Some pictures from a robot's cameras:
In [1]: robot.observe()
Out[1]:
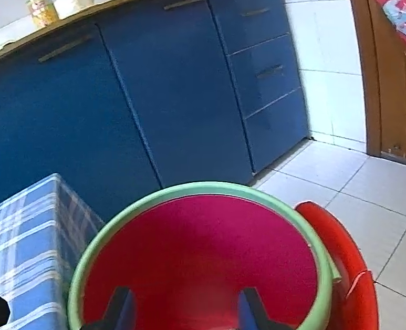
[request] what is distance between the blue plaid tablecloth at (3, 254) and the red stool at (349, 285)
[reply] ~40.1 cm
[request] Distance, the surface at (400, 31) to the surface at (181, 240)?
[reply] ~89.7 cm
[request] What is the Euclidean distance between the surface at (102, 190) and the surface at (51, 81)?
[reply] ~33.7 cm
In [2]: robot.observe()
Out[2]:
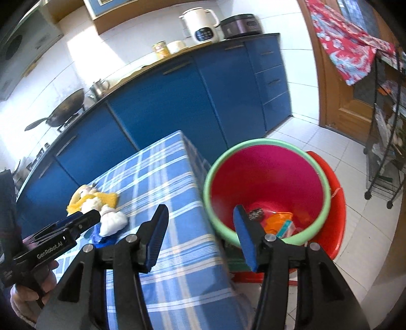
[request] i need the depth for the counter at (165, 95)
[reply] ~67.8 cm
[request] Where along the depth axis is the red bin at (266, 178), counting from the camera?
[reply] ~39.7 cm
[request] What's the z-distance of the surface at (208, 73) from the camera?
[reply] ~72.1 cm
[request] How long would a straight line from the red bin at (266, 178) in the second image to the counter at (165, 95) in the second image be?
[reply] ~58.8 cm
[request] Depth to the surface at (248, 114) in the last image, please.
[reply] ~97.9 cm
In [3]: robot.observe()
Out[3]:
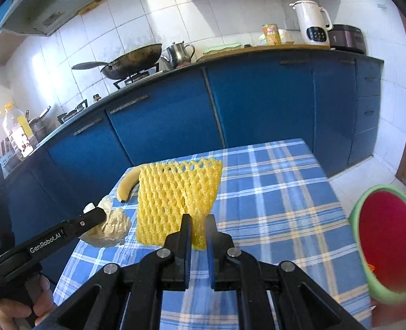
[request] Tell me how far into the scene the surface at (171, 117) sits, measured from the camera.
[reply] ~60.5 cm
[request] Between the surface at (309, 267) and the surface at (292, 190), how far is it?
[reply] ~15.0 cm
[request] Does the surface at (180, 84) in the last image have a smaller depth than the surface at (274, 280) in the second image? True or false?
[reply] false
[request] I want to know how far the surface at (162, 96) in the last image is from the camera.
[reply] ~56.2 cm
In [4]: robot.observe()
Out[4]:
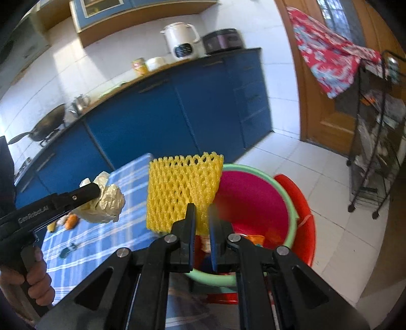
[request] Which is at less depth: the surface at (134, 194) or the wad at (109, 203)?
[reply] the wad at (109, 203)
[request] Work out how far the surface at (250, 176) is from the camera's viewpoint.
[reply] ~33.2 cm
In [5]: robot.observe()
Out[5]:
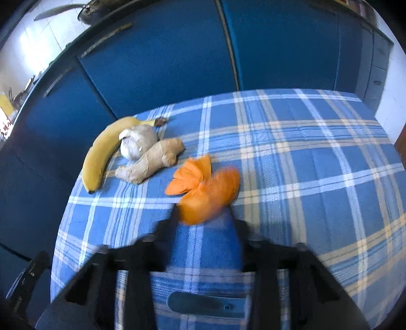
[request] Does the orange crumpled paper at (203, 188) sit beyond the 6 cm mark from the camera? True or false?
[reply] true
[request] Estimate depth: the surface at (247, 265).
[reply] ~6.4 cm
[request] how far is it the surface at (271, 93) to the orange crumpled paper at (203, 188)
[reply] ~18.9 cm
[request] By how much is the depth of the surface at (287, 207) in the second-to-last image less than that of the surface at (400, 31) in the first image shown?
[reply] 54.1 cm
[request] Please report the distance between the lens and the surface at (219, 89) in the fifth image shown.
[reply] ~41.2 cm
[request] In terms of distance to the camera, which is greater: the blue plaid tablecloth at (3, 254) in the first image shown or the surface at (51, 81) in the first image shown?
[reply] the surface at (51, 81) in the first image shown
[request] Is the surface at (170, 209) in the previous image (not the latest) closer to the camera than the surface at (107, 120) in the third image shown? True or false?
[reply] true
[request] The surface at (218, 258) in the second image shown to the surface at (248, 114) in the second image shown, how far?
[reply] ~97.6 cm
